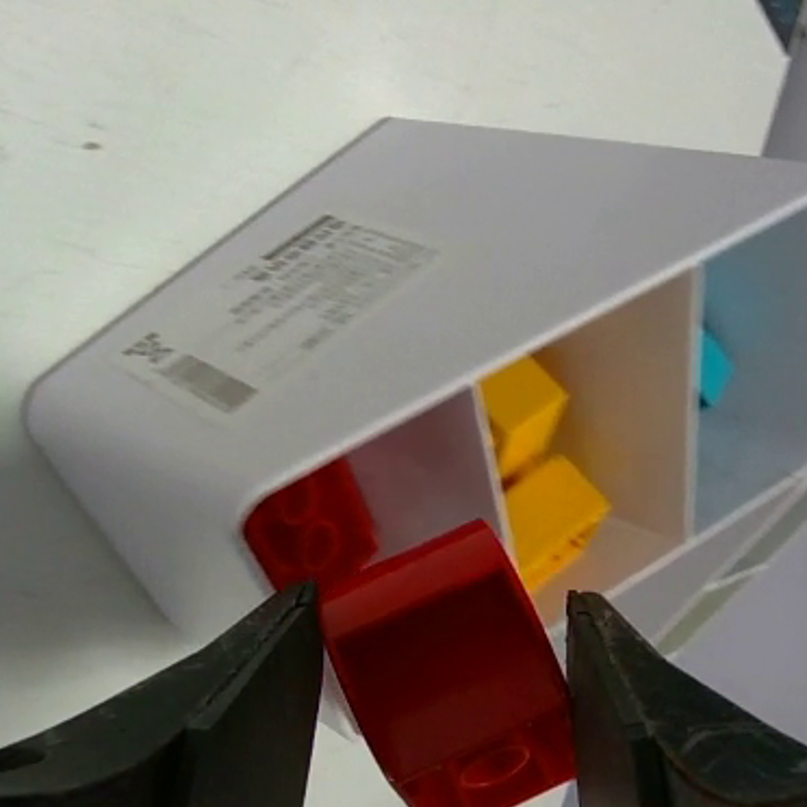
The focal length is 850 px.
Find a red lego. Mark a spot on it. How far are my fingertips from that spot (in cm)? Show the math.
Where the fingertips would meet: at (445, 607), depth ≈ 14.9 cm
Red lego: at (441, 654), depth ≈ 13.4 cm
Forward = object depth - fingertip depth = 13.4 - 14.9 = -1.5 cm
Right of the fingertips ≈ 0.0 cm
Down from the fingertips ≈ 0.6 cm
Straight-line distance = sqrt(forward^2 + right^2 + down^2) = sqrt((-1.5)^2 + 0.0^2 + 0.6^2) = 1.6 cm
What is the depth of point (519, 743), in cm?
13.8
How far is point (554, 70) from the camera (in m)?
0.31
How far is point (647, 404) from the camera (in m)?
0.21
